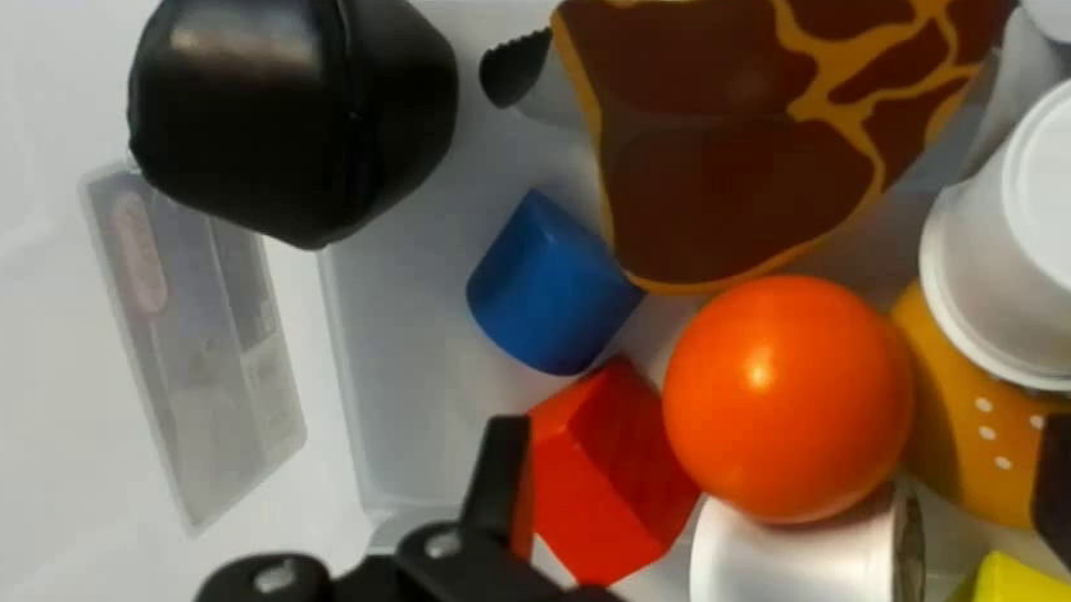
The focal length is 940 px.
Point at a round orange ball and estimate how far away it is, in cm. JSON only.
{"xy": [789, 374], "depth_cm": 17.7}
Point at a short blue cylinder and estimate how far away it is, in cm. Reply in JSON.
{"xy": [554, 299], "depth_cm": 20.7}
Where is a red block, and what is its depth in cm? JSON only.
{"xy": [617, 492], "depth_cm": 20.4}
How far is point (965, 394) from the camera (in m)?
0.187
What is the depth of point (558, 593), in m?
0.098
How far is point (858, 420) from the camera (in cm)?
17.8
